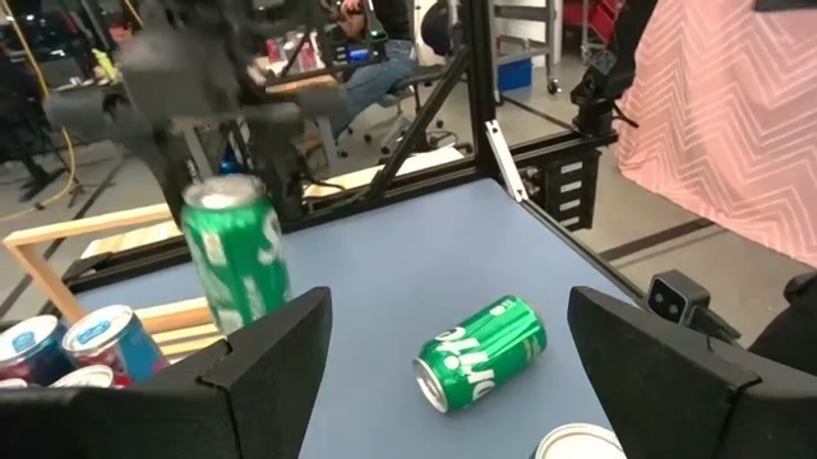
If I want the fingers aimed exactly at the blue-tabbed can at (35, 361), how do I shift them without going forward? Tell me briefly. I'd say 31.9 centimeters left and 15.8 centimeters down.
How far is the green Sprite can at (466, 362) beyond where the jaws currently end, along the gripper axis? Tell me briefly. About 20.1 centimeters, forward only.
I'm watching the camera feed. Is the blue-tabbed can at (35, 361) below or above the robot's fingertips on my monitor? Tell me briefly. In the image, the blue-tabbed can at (35, 361) is below the robot's fingertips.
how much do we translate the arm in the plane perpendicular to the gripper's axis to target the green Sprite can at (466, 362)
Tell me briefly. Approximately 3.6 centimeters right and 17.2 centimeters down.
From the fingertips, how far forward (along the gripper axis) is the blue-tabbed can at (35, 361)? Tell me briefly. Estimated 18.0 centimeters.
